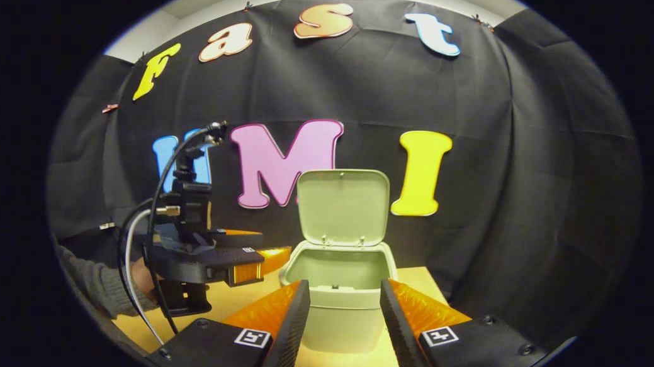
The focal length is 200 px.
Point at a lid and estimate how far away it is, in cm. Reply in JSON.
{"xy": [344, 197], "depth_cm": 42.4}
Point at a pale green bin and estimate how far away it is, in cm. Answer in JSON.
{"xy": [341, 257], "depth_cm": 47.1}
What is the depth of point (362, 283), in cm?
49.8
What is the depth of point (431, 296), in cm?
54.8
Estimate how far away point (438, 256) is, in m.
0.698
